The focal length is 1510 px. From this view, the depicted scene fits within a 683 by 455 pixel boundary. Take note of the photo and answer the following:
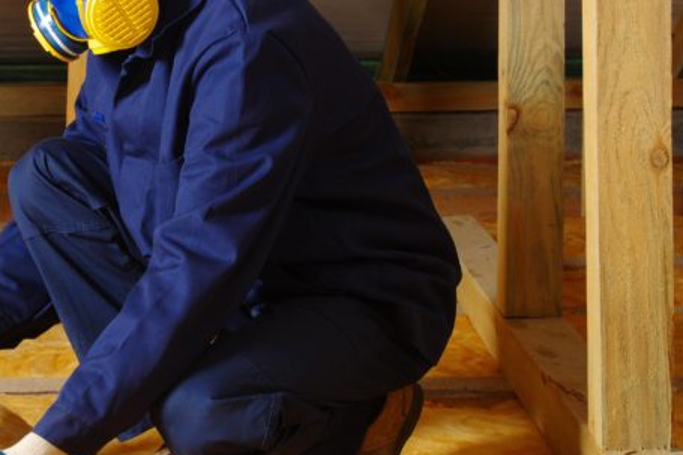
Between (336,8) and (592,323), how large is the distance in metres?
3.60

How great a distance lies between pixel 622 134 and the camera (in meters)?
2.12

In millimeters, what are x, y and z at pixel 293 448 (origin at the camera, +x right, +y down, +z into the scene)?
(-70, 320, 2196)

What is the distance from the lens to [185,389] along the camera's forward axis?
2.07 metres

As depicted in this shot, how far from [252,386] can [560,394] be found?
0.67 meters

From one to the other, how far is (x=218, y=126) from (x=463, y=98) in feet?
12.7

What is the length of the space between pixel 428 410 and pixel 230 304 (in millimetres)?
907

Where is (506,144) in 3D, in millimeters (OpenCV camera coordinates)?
(308, -156, 2894)

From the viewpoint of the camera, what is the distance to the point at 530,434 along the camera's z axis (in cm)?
269

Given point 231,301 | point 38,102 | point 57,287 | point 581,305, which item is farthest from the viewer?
point 38,102

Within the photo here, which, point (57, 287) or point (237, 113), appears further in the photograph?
point (57, 287)

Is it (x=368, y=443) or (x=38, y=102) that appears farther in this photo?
(x=38, y=102)

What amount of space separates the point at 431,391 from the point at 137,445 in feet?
2.11

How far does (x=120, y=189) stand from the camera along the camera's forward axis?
7.54 feet

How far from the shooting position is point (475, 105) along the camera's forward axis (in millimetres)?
5813

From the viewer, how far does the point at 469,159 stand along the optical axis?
5879mm

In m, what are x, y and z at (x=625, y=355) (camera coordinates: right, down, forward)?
(0.40, 0.18, 2.20)

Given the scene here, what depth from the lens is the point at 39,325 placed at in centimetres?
250

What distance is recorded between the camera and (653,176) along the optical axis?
2.13m

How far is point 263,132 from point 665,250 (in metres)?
0.60

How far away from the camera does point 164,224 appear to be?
6.41 ft

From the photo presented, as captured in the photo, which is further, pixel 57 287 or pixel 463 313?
pixel 463 313

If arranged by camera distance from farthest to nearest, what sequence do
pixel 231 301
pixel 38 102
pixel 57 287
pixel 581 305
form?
1. pixel 38 102
2. pixel 581 305
3. pixel 57 287
4. pixel 231 301
